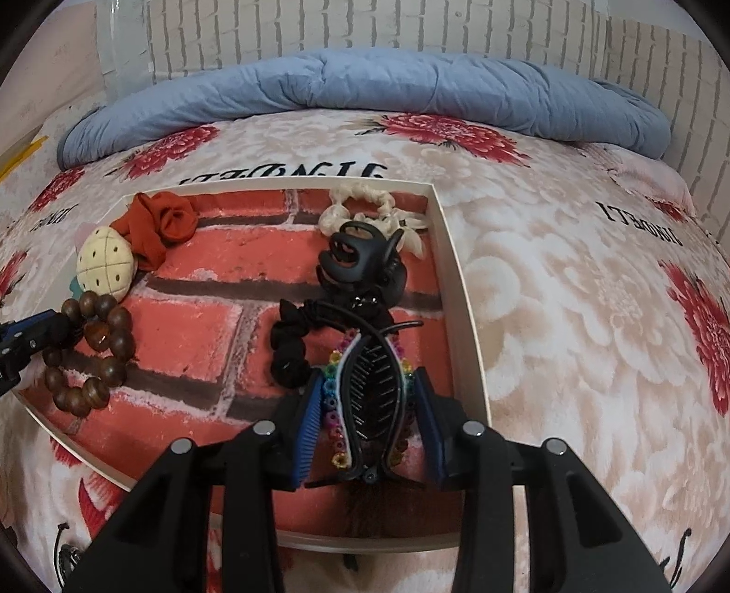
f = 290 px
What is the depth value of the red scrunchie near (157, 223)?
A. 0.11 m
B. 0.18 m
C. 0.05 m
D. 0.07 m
B. 0.18 m
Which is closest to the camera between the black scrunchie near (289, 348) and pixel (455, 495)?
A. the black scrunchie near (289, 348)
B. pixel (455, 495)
B. pixel (455, 495)
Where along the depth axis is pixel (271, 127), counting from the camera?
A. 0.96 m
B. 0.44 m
B. 0.44 m
